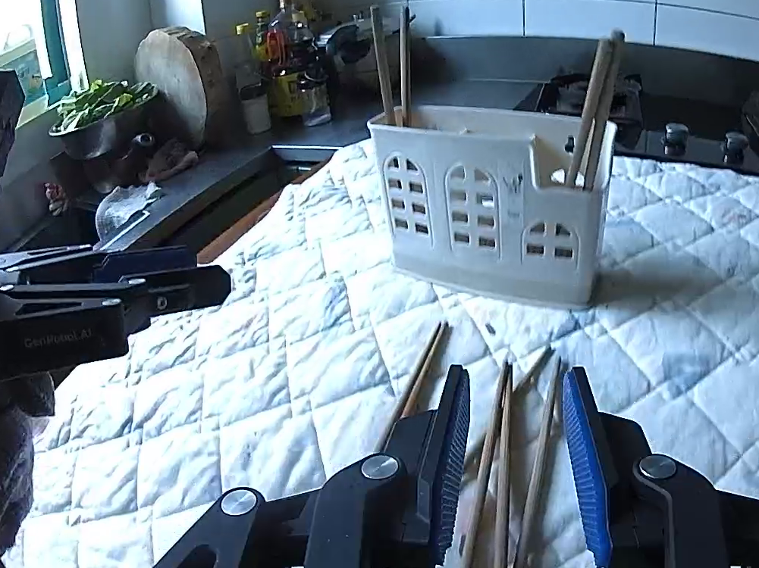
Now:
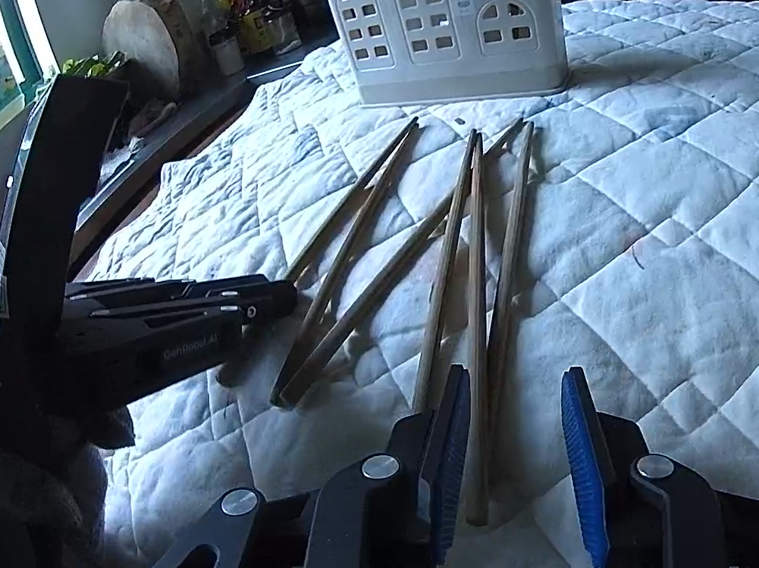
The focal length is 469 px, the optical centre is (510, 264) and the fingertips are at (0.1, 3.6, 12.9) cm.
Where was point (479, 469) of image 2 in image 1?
out of view
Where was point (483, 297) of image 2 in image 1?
[505, 552]
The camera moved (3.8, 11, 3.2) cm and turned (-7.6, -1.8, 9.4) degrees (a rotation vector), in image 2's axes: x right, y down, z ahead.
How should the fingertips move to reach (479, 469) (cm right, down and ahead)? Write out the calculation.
In image 1: out of view, so can't triangulate
Depth by eye ≈ 14.0 cm
Right of the camera ≈ -1.0 cm
Down from the camera ≈ 6.6 cm
From the fingertips = (right, down, depth) - fingertips = (-1.0, 6.6, 14.0) - (0.1, 3.6, 12.9) = (-1.1, 3.0, 1.1) cm
Would closing now pinch that exact spot? no
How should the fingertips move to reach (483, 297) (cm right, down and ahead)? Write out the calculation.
In image 1: (505, 552)
Lens distortion: too large to triangulate
Depth by eye ≈ 19.8 cm
Right of the camera = (x - centre x) · depth / focal length = (483 - 510) · 19.8 / 469 = -1.1 cm
Down from the camera = (y - centre y) · depth / focal length = (297 - 264) · 19.8 / 469 = 1.4 cm
From the fingertips = (right, down, depth) - fingertips = (-1.1, 1.4, 19.8) - (0.1, 3.6, 12.9) = (-1.2, -2.2, 6.9) cm
Would closing now pinch that exact spot? no
